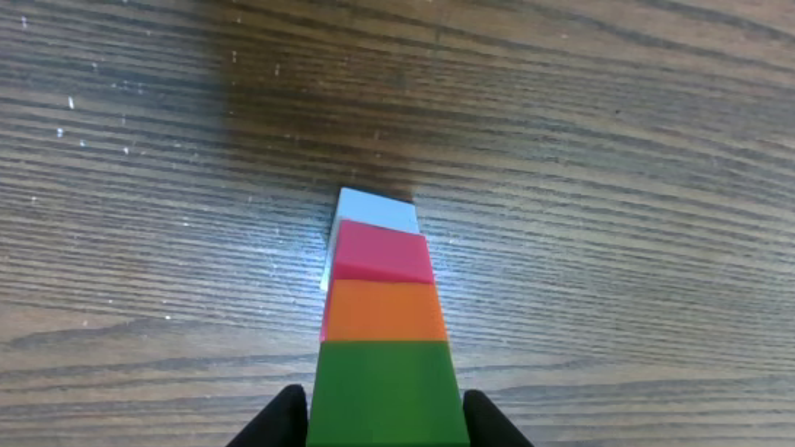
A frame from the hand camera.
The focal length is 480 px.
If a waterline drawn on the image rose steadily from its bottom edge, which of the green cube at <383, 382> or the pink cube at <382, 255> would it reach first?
The green cube.
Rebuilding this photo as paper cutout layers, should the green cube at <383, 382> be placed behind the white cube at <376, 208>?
No.
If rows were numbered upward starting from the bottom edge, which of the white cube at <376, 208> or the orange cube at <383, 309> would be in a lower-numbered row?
The orange cube.
